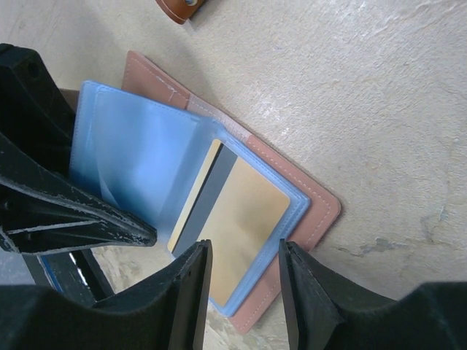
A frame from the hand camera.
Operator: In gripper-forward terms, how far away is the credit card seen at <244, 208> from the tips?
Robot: About 3.0 cm
